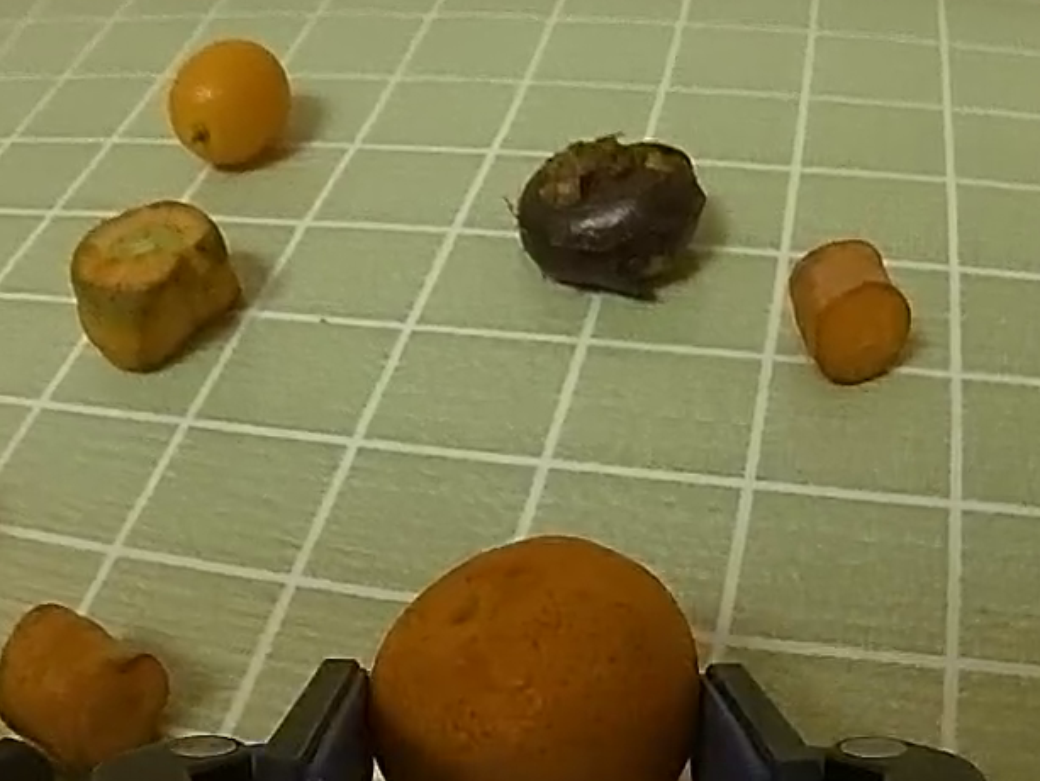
Input: If this photo were mirrored left-to-right, would the dark fruit at column 606, row 214 then appear to the left of the small orange fruit at column 229, row 99?
Output: Yes.
Input: A tray lid slides in from the camera's right side. Which is hidden last: the dark fruit at column 606, row 214 or the small orange fruit at column 229, row 99?
Output: The small orange fruit.
